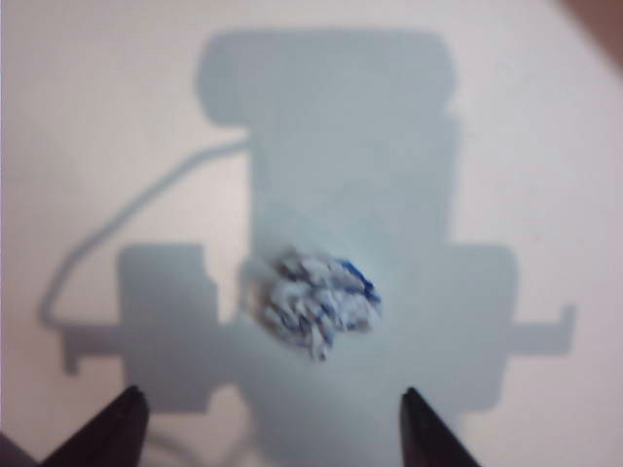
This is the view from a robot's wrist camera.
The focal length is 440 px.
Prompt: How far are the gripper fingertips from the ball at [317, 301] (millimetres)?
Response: 57

